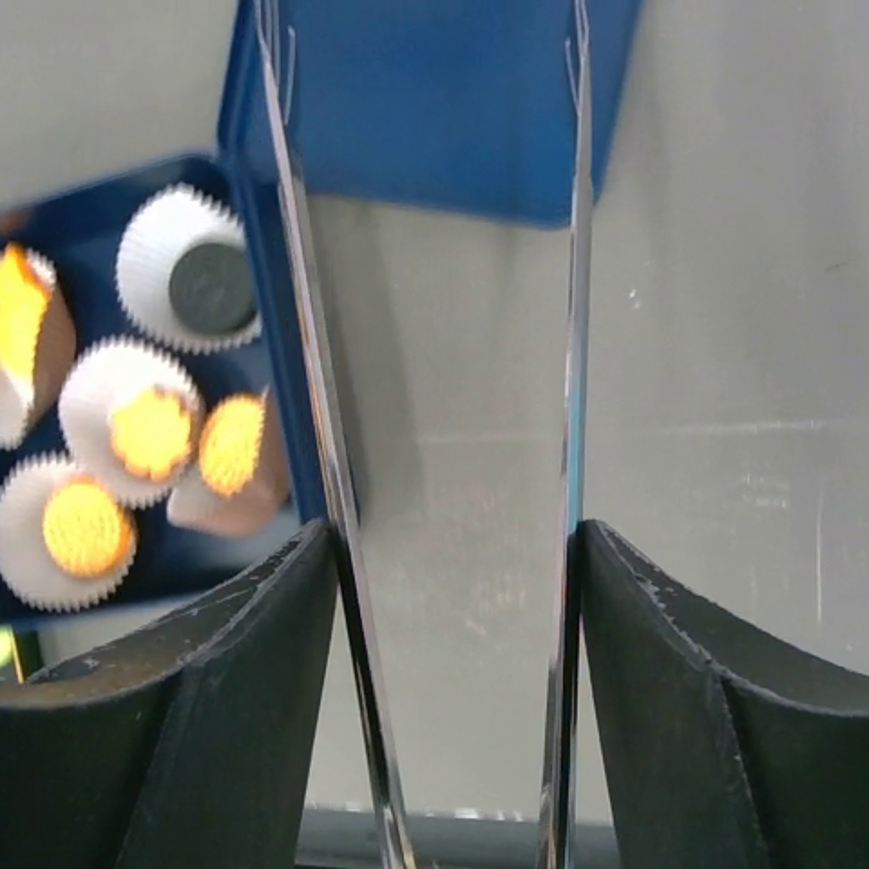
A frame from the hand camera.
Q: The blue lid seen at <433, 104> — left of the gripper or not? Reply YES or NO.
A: YES
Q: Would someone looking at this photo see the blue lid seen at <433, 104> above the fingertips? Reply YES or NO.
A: YES.
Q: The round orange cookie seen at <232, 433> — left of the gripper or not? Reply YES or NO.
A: YES
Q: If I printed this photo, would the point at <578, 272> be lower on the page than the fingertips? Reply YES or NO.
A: NO.
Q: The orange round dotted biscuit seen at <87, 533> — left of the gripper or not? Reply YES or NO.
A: YES
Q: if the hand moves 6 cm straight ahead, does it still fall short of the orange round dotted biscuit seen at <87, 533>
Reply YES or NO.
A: YES
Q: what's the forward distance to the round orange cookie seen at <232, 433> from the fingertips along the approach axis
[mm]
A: 133 mm in the pointing direction.
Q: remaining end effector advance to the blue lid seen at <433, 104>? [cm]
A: 24.9 cm or so.
